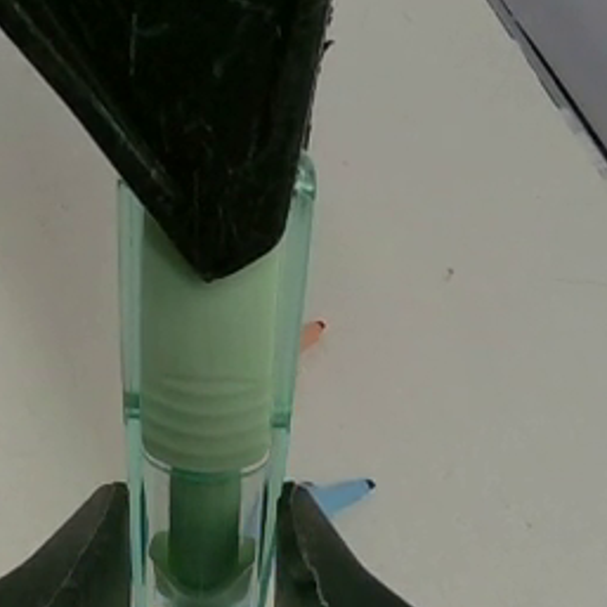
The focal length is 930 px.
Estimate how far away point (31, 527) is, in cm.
39.3
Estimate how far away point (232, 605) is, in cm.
14.4
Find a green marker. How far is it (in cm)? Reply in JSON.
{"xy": [209, 346], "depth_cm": 12.9}
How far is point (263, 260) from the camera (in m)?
0.126
